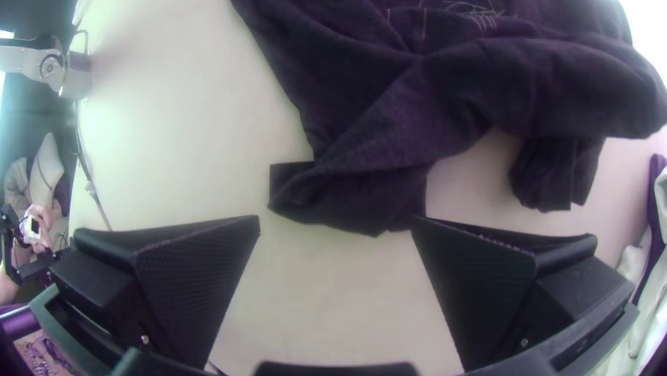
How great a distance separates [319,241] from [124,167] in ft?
0.852

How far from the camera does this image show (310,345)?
211 millimetres

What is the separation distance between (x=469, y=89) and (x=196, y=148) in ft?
0.719

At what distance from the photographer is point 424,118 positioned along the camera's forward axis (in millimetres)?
114

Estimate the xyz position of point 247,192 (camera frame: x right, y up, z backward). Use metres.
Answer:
(-0.071, -0.005, -0.196)

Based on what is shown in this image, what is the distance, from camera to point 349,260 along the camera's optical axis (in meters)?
0.188

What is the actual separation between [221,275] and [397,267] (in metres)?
0.139

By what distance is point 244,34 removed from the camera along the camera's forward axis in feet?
0.575

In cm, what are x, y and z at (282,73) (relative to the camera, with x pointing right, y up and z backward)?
(-3.9, 8.5, -17.1)

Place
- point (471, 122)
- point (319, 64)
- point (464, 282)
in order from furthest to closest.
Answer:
1. point (319, 64)
2. point (471, 122)
3. point (464, 282)

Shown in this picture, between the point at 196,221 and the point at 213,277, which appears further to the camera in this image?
the point at 196,221

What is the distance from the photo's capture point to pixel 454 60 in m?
0.112

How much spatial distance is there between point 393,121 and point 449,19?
97mm

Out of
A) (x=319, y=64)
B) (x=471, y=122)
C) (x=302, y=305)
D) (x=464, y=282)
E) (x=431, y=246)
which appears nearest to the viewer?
(x=464, y=282)

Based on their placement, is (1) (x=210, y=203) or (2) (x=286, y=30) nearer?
(2) (x=286, y=30)

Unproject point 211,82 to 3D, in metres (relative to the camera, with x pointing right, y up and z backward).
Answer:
(-0.110, 0.091, -0.187)

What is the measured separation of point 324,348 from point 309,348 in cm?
1.6

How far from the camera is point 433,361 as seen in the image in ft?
0.629

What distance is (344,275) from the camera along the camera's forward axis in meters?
0.191

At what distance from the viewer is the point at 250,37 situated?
175 millimetres

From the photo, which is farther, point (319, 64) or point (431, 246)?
point (319, 64)

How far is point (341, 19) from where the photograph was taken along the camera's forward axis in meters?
0.145

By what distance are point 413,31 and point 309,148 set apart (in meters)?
0.114
